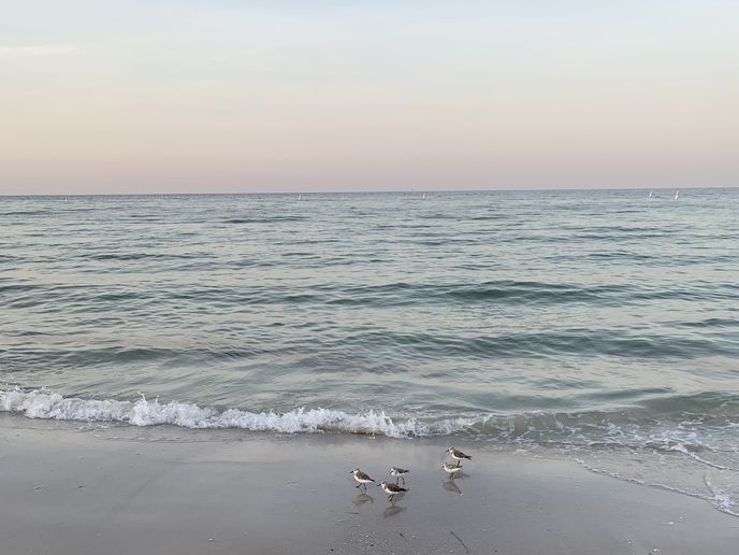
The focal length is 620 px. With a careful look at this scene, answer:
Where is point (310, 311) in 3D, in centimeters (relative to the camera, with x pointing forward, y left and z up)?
(1627, 154, -89)

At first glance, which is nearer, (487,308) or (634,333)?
(634,333)

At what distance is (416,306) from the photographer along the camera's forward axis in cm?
1718

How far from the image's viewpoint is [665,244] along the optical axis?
30431 millimetres

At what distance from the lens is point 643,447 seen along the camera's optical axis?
7766mm

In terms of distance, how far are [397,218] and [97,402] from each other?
4602cm

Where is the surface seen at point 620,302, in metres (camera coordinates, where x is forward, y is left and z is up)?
(17.35, -7.04, -0.71)

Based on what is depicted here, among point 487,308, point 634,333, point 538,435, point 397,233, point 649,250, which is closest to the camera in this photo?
point 538,435

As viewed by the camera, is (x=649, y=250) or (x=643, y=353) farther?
(x=649, y=250)

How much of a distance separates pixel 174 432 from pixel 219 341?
5067 millimetres

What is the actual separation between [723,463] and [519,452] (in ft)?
7.70

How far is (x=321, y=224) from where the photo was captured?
4708cm

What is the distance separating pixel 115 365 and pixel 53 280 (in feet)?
37.4

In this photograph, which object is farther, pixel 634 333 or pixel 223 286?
pixel 223 286

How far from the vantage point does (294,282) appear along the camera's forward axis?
20.7 meters

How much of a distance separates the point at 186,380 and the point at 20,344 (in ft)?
15.5

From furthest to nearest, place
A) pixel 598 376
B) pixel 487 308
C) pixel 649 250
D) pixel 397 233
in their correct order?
pixel 397 233, pixel 649 250, pixel 487 308, pixel 598 376

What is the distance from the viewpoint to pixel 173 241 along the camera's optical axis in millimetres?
33704

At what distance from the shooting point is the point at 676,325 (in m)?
14.6

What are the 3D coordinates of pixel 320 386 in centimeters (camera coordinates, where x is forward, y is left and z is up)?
(1024, 81, -181)

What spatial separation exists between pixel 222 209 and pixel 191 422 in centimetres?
7045

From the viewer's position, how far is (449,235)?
37.2m

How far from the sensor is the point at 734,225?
4154 centimetres
